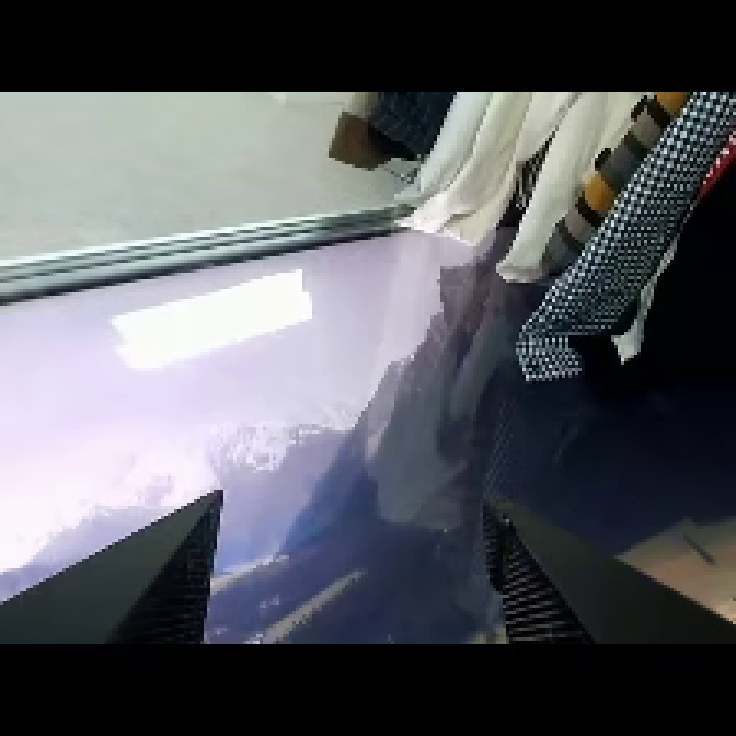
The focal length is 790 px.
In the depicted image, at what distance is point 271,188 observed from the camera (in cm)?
119.5

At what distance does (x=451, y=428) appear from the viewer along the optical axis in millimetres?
827

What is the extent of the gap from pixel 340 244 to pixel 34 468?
21.32 inches

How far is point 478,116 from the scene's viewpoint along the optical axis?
1030 mm

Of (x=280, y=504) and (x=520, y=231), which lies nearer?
(x=280, y=504)

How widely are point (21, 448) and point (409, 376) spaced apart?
408 mm

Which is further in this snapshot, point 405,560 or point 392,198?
point 392,198

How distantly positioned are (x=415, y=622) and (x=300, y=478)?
0.170m

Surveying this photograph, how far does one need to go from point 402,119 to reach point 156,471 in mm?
605

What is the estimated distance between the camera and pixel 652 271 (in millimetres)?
929

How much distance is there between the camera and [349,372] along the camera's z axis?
0.859 metres

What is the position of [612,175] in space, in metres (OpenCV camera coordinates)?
(0.292, -0.224, 0.857)

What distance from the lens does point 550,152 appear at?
1.001m

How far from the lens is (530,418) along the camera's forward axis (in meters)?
0.873

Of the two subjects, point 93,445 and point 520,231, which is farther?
point 520,231

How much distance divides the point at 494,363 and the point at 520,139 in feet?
1.022

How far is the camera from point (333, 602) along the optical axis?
0.629 m

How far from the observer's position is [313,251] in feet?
3.407

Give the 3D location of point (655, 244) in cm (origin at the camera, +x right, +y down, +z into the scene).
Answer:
(35.4, -15.6, 89.6)

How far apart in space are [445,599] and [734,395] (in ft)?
1.844

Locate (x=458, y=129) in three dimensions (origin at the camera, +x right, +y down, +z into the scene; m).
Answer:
(0.152, -0.335, 1.047)
